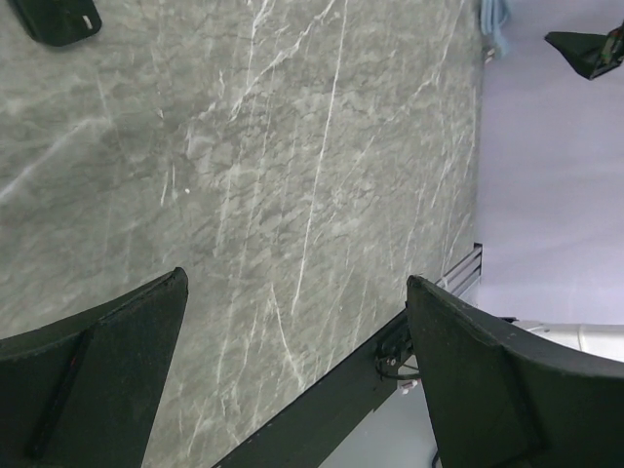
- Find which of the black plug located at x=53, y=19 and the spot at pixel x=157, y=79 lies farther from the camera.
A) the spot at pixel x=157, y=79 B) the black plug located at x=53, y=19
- A
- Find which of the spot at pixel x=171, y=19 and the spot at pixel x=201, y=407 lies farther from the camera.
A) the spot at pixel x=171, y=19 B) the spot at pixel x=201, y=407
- B
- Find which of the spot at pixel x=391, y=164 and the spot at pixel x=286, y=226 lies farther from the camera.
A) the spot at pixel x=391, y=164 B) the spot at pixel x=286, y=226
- A
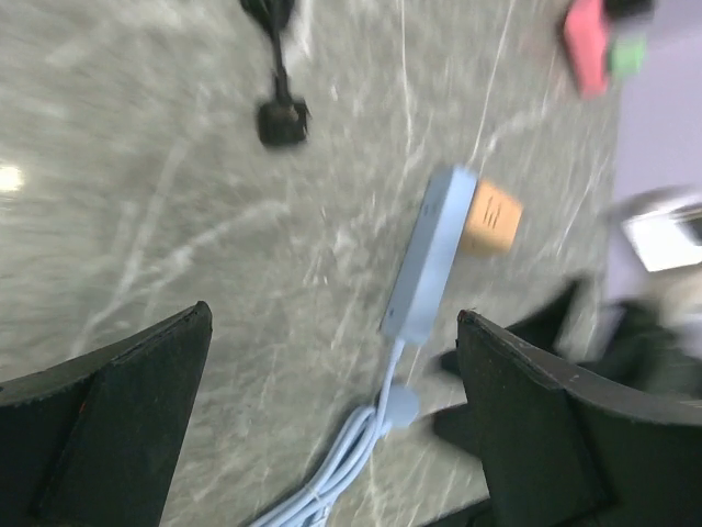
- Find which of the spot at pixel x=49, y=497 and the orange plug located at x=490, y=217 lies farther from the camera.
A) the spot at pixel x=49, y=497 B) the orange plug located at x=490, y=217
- B
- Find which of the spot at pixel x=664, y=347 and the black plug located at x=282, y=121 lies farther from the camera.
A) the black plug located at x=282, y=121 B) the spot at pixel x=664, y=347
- A
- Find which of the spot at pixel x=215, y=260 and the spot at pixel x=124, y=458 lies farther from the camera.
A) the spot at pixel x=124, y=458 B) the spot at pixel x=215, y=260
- B
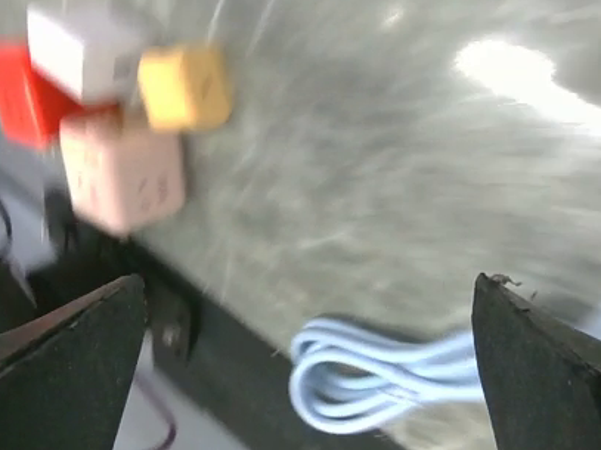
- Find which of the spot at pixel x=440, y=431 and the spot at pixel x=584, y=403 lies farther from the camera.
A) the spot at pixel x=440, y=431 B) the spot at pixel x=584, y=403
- A
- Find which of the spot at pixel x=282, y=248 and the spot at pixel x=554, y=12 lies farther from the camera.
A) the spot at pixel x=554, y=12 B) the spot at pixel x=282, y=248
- B
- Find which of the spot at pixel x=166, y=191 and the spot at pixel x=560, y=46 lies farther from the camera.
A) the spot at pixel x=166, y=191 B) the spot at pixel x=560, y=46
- A
